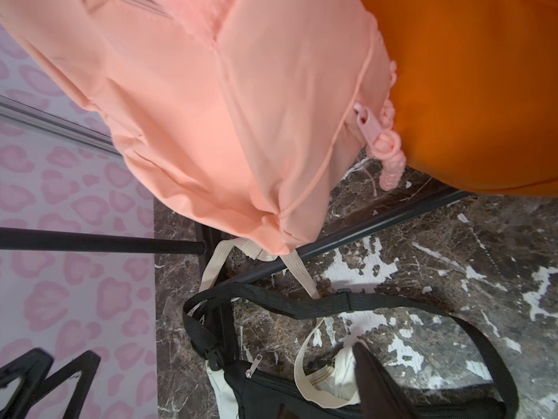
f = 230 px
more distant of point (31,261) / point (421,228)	Point (31,261).
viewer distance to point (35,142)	0.522 meters.
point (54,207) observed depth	0.514 meters.
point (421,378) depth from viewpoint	0.208 meters.
